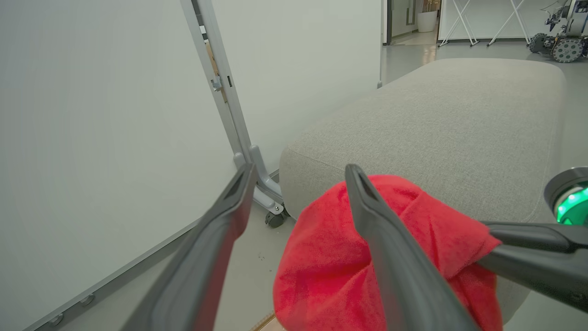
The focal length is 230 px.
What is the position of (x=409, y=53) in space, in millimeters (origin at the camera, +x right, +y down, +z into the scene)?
(1605, -1462, 3109)

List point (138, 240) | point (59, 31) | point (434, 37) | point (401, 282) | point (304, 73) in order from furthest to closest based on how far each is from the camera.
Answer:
point (434, 37) → point (304, 73) → point (138, 240) → point (59, 31) → point (401, 282)

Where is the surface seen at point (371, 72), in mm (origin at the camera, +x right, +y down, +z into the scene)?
(427, -474, 1248)

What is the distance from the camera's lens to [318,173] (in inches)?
20.03

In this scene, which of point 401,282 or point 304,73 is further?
point 304,73

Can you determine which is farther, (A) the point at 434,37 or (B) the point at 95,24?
(A) the point at 434,37

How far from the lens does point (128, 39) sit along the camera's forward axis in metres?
0.53

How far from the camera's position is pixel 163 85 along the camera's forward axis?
0.60m

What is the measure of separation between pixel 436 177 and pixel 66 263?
88.4 cm

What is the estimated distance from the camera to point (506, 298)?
30.9 centimetres

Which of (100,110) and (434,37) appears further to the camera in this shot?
(434,37)

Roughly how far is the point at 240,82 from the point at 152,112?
28.1 centimetres

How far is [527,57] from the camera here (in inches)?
85.03

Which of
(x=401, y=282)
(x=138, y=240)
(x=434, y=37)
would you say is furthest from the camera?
(x=434, y=37)

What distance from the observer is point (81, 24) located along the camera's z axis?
458 mm

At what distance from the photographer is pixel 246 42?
28.61 inches

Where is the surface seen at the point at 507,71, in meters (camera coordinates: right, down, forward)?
(0.743, -0.303, 0.754)

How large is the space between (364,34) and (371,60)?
15.6cm

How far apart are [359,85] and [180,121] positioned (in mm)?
917

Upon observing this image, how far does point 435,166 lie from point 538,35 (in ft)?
9.58

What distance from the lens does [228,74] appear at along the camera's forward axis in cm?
71.9

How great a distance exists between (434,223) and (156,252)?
0.90 metres

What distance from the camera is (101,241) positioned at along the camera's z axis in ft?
1.95
